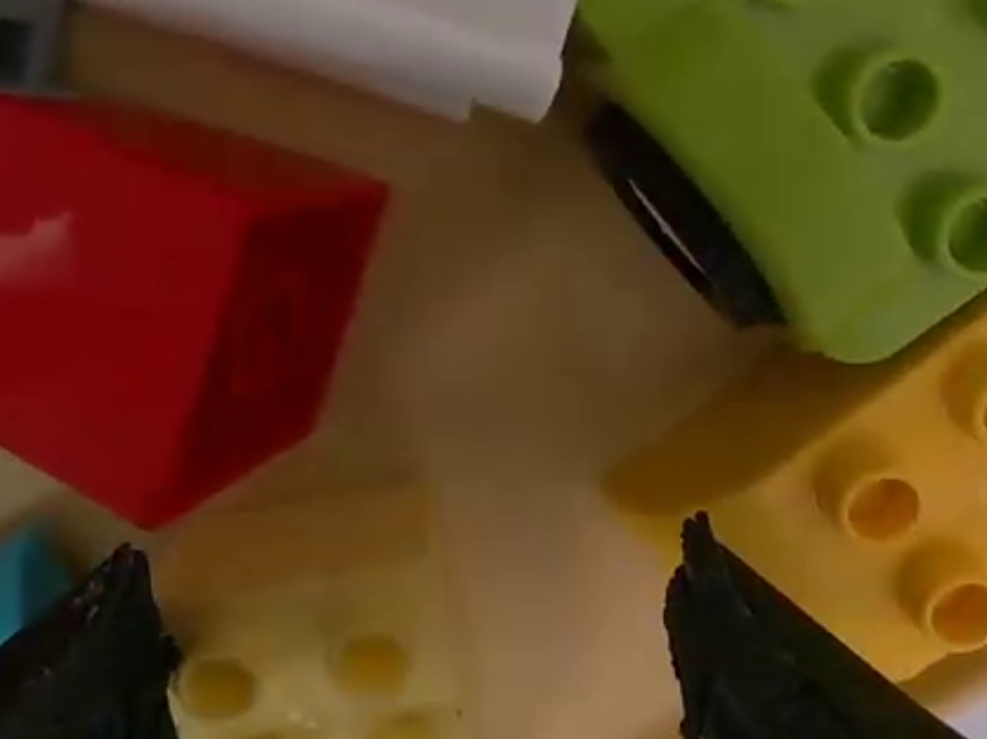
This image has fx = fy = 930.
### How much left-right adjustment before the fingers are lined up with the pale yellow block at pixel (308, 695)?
Left: 1.0 cm.

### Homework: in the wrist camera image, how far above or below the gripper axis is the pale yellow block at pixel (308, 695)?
Down: 1.2 cm.

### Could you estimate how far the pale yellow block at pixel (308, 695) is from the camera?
9.8 cm.

